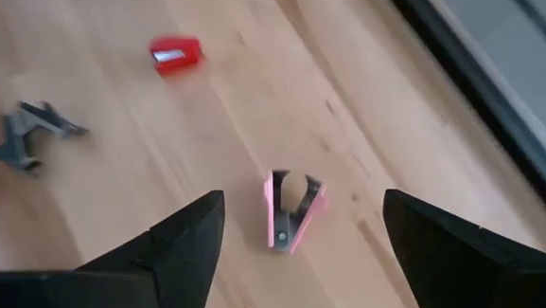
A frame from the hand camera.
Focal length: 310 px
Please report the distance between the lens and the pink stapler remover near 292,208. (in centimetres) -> roughly 22.4 centimetres
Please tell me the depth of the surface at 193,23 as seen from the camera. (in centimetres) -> roughly 27.0 centimetres
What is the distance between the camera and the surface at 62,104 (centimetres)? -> roughly 24.5 centimetres
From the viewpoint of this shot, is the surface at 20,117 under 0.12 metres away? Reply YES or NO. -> NO
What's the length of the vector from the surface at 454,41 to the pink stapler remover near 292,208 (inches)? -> roughly 8.0 inches
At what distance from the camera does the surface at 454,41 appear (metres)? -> roughly 0.261 metres
